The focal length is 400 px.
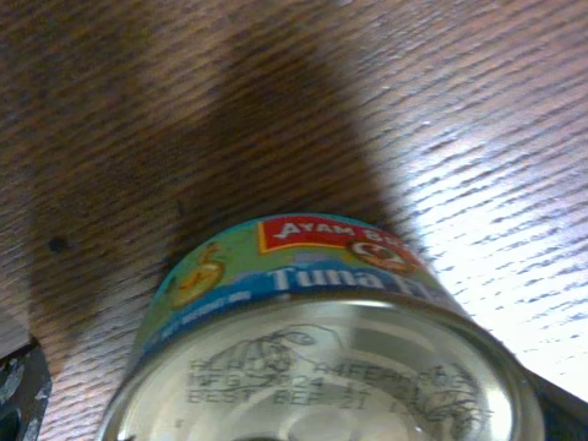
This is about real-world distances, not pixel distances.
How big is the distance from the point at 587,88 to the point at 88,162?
0.10 metres

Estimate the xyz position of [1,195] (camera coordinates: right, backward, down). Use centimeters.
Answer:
(-5.9, -7.5, -0.5)

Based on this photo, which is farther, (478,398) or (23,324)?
(23,324)

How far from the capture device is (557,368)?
11.4cm

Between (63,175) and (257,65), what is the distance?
0.04 meters

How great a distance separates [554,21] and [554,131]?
0.02 m

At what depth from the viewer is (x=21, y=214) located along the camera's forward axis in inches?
3.02

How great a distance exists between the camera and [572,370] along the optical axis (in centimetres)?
11.5

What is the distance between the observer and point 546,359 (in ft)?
0.37

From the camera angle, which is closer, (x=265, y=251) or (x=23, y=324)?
(x=265, y=251)

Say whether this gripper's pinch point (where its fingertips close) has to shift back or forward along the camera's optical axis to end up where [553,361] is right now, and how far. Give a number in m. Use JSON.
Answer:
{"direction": "forward", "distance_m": 0.018}

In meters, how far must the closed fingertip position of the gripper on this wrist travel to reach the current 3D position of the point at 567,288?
0.08

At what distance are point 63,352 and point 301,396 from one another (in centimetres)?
6.6

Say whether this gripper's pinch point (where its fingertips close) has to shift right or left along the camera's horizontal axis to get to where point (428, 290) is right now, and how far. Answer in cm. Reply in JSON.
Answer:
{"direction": "right", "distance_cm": 3.0}

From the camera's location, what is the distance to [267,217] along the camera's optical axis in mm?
82

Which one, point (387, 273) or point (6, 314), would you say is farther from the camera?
point (6, 314)

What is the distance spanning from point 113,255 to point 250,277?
0.129 ft

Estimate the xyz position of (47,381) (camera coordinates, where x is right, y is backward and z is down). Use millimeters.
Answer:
(-56, -85, 37)

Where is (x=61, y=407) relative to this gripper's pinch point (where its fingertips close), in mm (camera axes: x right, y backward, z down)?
(-52, -5, 15)

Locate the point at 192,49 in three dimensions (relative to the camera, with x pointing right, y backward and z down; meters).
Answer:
(-0.018, -0.069, -0.030)

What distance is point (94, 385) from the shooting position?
0.320 ft

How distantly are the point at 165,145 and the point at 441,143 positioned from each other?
0.179 ft

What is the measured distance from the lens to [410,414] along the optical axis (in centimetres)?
6.6

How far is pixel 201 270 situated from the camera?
0.07 metres

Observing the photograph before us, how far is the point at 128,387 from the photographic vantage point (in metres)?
0.06
